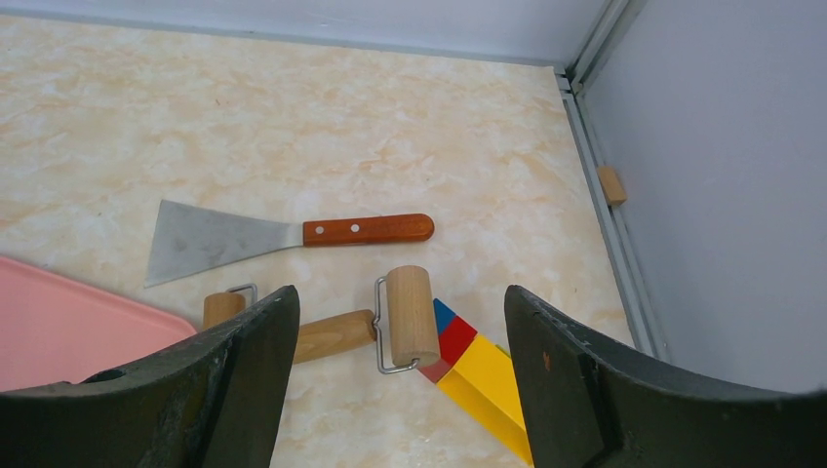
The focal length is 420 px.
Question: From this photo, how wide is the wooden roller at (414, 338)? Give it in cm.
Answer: About 2.9 centimetres.

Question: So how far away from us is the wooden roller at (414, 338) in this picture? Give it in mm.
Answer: About 251 millimetres.

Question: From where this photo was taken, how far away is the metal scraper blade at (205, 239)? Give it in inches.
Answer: About 14.3 inches.

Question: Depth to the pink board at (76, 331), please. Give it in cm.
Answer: About 31.0 centimetres.

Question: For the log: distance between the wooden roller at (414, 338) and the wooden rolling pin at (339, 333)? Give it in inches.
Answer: About 2.1 inches.

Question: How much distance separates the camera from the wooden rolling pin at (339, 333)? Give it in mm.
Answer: About 274 millimetres.

